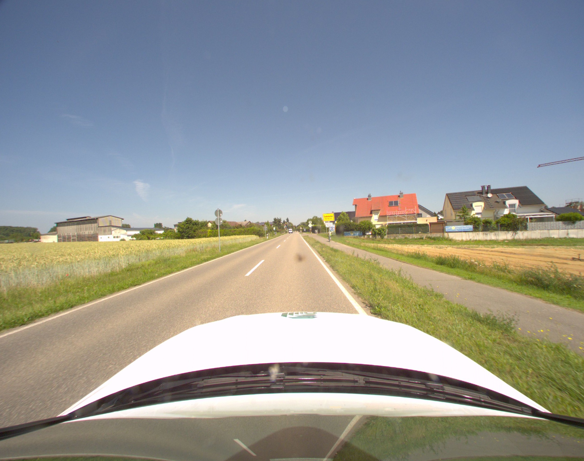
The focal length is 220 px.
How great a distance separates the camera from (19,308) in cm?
494

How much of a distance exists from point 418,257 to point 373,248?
751cm

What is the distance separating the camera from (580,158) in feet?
222

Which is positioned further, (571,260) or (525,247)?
(525,247)

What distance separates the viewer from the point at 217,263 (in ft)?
37.1

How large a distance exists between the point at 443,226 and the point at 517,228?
1015 cm

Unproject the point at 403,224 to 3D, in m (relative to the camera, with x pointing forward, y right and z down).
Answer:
(50.91, 25.11, -1.16)

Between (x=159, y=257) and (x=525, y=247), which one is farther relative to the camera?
(x=525, y=247)

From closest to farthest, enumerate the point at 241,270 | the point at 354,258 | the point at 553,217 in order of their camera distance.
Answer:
the point at 241,270, the point at 354,258, the point at 553,217

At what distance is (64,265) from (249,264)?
6.84m

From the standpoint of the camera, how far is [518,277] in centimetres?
732

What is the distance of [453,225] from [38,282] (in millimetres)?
48597

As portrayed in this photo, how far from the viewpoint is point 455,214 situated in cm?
4867

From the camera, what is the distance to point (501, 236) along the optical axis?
36.4 m

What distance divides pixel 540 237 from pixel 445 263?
128 ft

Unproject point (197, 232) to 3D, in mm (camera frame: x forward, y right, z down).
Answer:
(64977, -29453, 922)

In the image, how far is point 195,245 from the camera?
1790 centimetres

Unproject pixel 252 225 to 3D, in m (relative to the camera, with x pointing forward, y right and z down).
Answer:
(59.04, -11.76, -0.97)

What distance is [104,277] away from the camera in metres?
8.02

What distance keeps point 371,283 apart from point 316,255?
760cm

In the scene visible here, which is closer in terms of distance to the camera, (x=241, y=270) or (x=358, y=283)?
(x=358, y=283)

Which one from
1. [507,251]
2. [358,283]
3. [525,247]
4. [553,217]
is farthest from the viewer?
[553,217]

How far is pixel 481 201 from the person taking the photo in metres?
47.8
